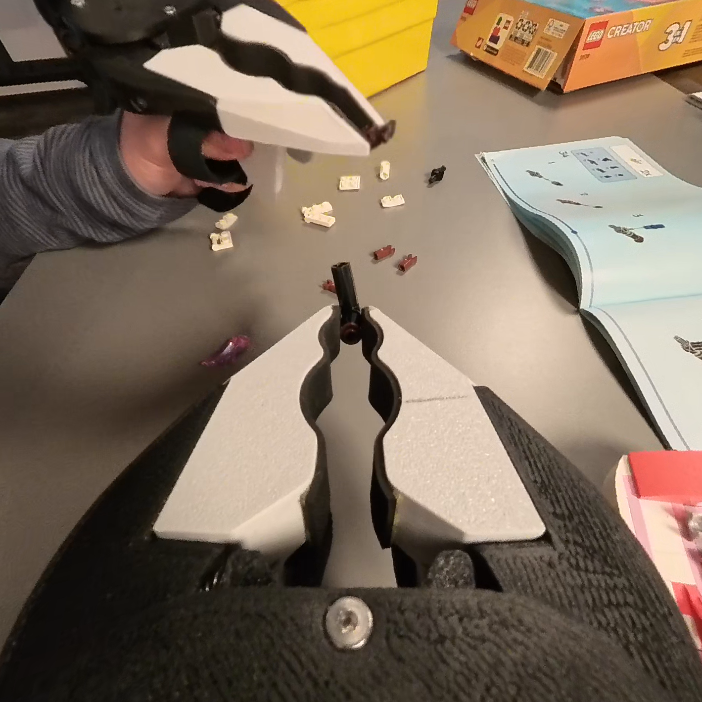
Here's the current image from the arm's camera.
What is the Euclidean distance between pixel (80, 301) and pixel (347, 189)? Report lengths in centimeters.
Roughly 20.8 cm in a straight line.

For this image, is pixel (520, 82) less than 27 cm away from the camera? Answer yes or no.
No.

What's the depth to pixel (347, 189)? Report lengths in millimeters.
Its depth is about 319 mm.

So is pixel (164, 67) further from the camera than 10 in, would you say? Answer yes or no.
No.

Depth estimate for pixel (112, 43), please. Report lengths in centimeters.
About 17.3 cm.

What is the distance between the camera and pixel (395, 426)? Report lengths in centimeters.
Close to 8.5 cm.

